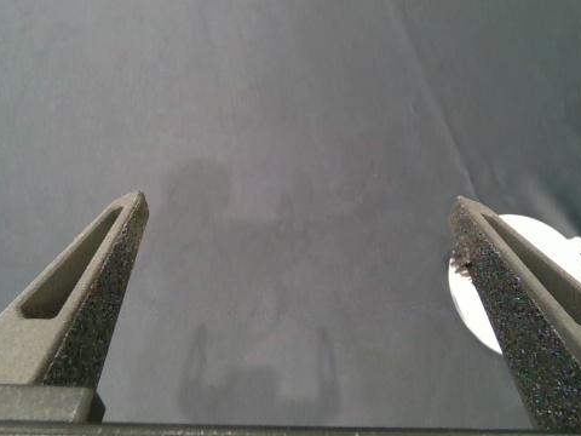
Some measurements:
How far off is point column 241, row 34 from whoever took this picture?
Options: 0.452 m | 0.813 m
0.452 m
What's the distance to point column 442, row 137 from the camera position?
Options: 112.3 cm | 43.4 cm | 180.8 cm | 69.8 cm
43.4 cm
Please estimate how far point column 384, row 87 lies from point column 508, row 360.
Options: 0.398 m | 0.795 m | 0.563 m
0.398 m
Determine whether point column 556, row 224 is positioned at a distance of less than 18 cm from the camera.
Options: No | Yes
No
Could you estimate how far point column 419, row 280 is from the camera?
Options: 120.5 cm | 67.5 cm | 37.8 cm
37.8 cm
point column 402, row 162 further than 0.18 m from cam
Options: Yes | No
Yes
